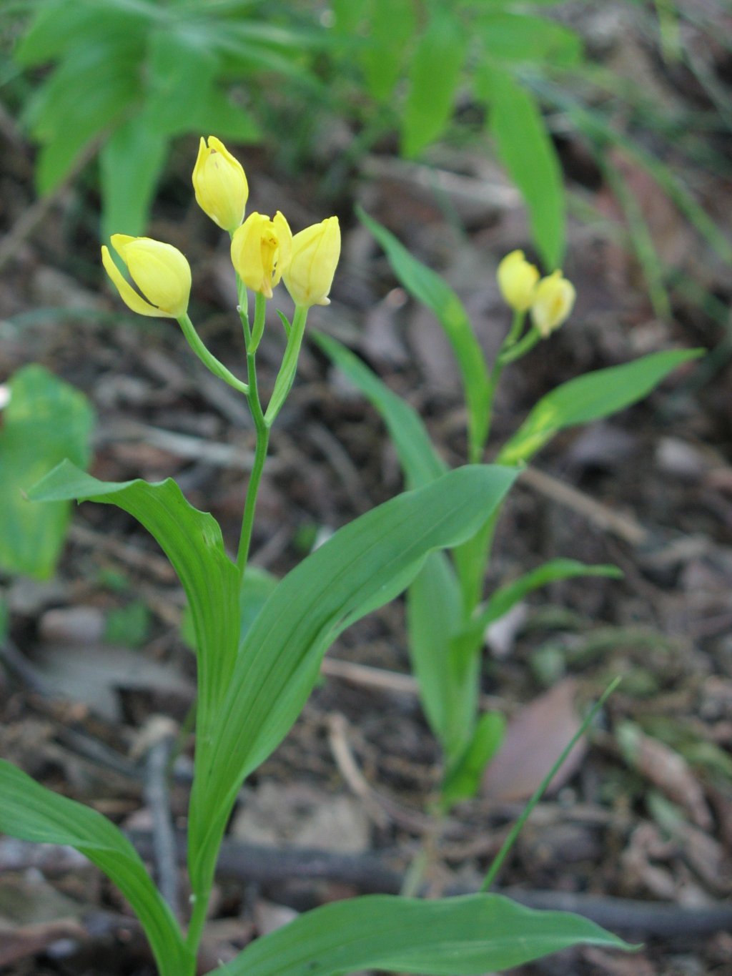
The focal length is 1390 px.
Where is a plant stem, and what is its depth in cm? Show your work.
Location: (256, 465)
Edge pixels: (242, 575), (258, 296)
Size in the image = sqrt((258 - 242)**2 + (575 - 296)**2) = 279 px
True size ~ 6.6 cm
Depth = focal length * true size / size in the image = 1390 * 6.6 / 279 = 32.9 cm
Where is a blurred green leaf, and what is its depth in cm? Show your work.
Location: (450, 326)
Edge pixels: (358, 207), (481, 451)
Size in the image = sqrt((481 - 358)**2 + (451 - 207)**2) = 273 px
True size ~ 8.8 cm
Depth = focal length * true size / size in the image = 1390 * 8.8 / 273 = 44.8 cm
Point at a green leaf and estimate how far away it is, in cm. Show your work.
Location: (318, 623)
Edge pixels: (192, 876), (476, 465)
Size in the image = sqrt((476 - 192)**2 + (876 - 465)**2) = 500 px
True size ~ 12.3 cm
Depth = focal length * true size / size in the image = 1390 * 12.3 / 500 = 34.2 cm
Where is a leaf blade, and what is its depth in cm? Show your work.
Location: (590, 400)
Edge pixels: (497, 459), (702, 350)
Size in the image = sqrt((702 - 497)**2 + (459 - 350)**2) = 232 px
True size ~ 7.5 cm
Depth = focal length * true size / size in the image = 1390 * 7.5 / 232 = 44.9 cm
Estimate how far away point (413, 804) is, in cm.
50.5
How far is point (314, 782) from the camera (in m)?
0.499
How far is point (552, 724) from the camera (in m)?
0.535
